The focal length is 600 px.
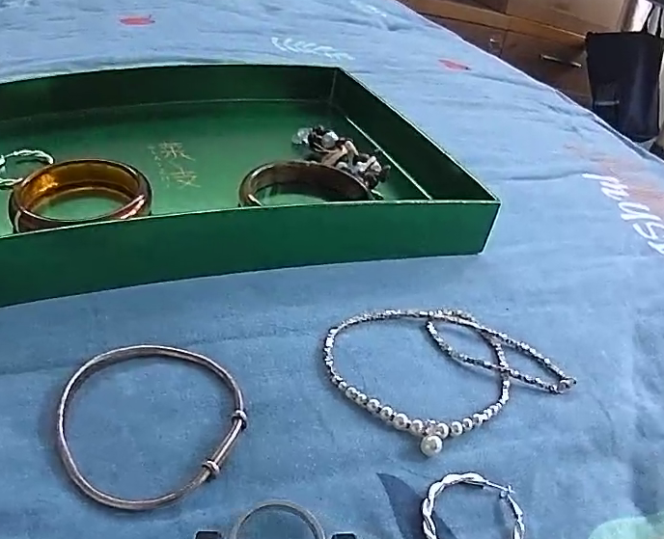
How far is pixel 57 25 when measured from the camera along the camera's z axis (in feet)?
2.097

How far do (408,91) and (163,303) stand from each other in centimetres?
40.7

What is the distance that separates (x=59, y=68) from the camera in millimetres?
499

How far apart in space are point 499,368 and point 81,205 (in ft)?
0.739

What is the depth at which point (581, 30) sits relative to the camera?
172.4cm

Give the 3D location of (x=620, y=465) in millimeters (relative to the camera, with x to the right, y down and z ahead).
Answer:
(127, 78, 226)

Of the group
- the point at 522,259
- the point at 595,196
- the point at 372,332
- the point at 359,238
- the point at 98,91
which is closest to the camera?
the point at 372,332

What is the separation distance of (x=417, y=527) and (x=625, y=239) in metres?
0.307

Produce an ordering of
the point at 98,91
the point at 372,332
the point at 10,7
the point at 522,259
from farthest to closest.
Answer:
1. the point at 10,7
2. the point at 98,91
3. the point at 522,259
4. the point at 372,332

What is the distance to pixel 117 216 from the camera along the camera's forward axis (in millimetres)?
274

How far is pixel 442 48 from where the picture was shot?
78.7cm

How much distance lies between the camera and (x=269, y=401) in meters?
0.216

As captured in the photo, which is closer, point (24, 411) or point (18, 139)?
point (24, 411)

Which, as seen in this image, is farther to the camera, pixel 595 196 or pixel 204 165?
pixel 595 196

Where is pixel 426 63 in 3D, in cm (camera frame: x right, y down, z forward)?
(11.5, -25.2, 68.4)

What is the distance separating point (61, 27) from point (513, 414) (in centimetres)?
66.5

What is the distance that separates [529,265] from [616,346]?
71 millimetres

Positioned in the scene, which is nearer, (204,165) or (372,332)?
(372,332)

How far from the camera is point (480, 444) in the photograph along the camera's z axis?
0.220m

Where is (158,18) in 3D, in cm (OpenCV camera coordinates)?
(-20.9, -33.0, 69.4)

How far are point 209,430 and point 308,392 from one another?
0.137ft

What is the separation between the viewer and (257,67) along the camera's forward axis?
444 millimetres

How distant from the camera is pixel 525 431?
0.231 m
